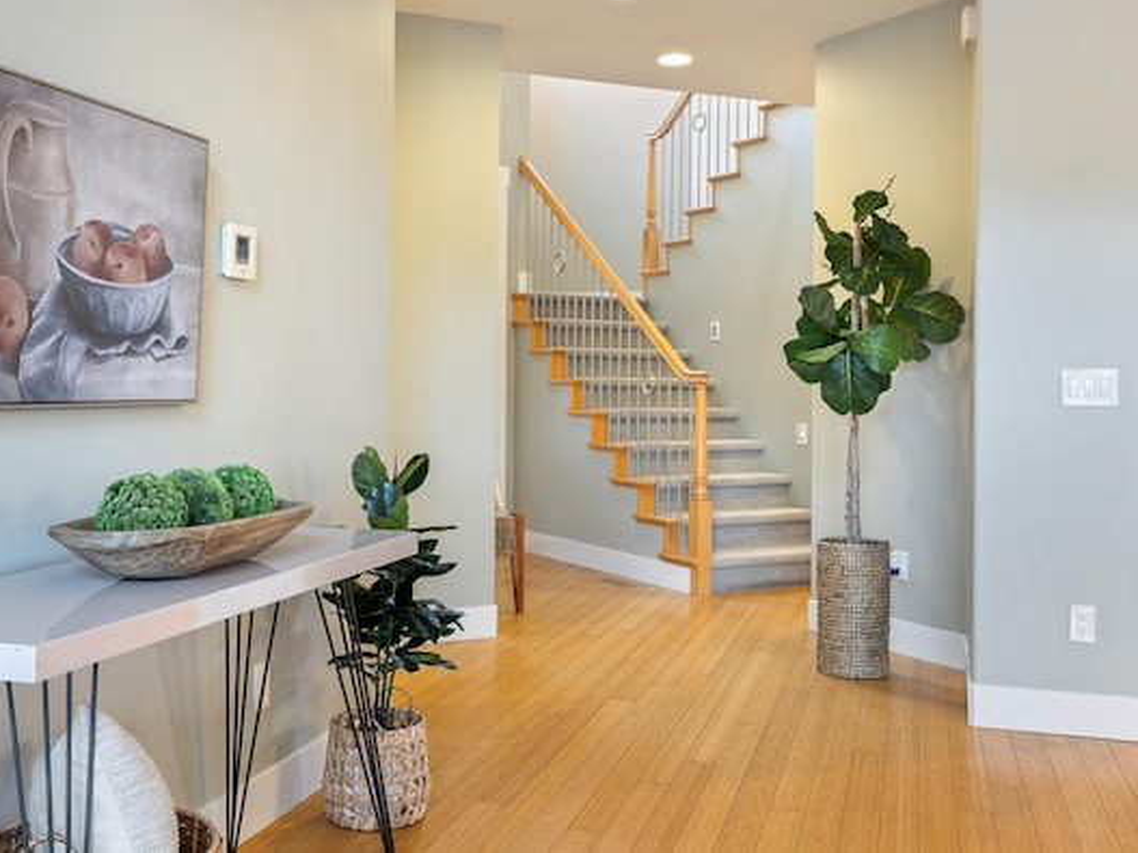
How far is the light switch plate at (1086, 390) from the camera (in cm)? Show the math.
Opposite edges: (1060, 387), (1119, 387)
True span ≈ 18.7 cm
Span in the image = 1119 − 1060 = 59 px
Focal length ≈ 1120 px
Depth = focal length × true span / span in the image = 1120 × 18.7 / 59 = 355.0 cm
